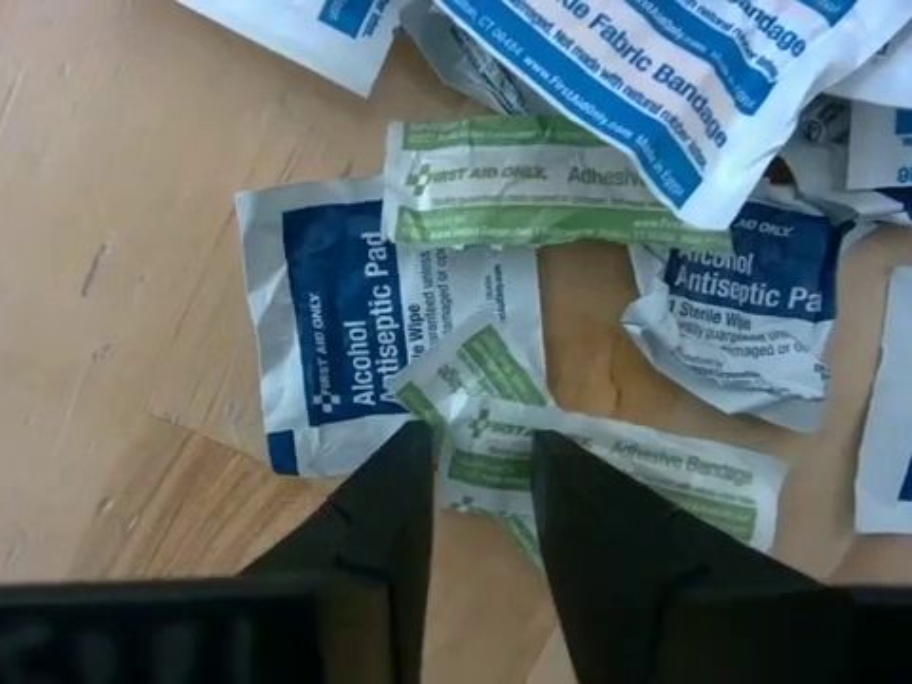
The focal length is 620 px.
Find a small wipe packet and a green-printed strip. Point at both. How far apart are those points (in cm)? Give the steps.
Small wipe packet: at (356, 297), depth ≈ 10.7 cm
Green-printed strip: at (460, 227), depth ≈ 10.2 cm
Difference in the image plane ≈ 2.1 cm
Depth difference = 10.7 - 10.2 = 0.5 cm
Distance = √(difference in the image plane² + depth difference²) = √(2.1² + 0.5²) = 2.2 cm
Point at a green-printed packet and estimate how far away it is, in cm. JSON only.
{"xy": [494, 179], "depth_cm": 10.1}
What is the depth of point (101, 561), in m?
0.12
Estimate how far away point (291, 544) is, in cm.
6.6
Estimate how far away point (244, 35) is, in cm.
10.0
